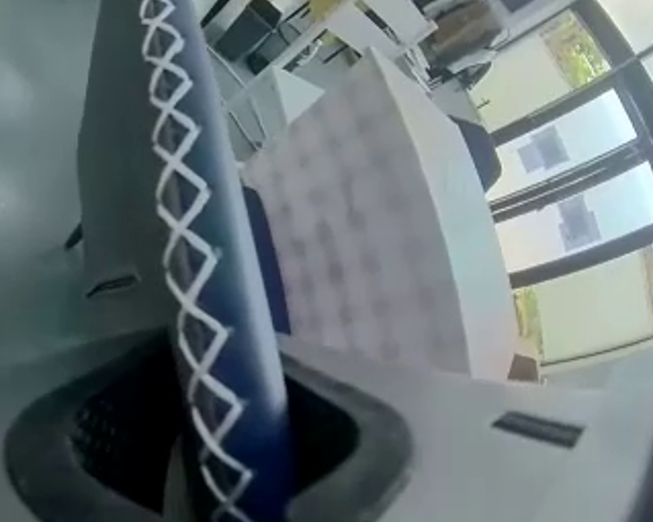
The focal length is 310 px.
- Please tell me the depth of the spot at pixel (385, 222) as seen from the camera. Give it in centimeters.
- 52 cm.
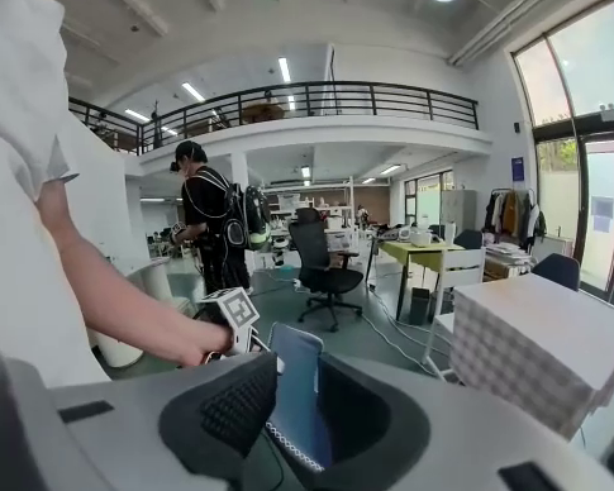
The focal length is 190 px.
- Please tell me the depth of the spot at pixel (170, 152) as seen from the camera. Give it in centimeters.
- 315 cm.
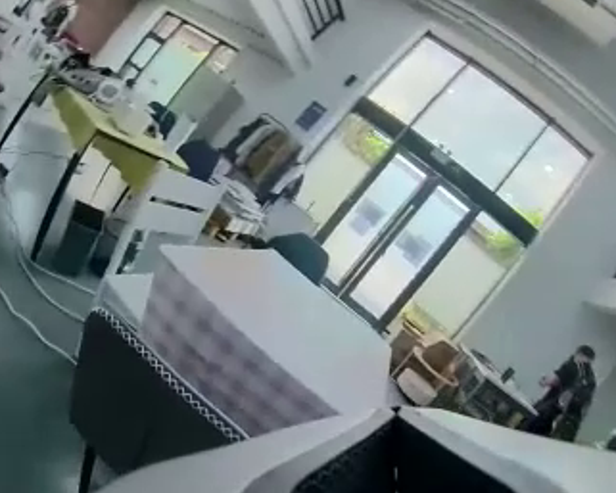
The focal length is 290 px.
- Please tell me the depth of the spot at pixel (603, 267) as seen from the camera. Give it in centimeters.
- 265 cm.
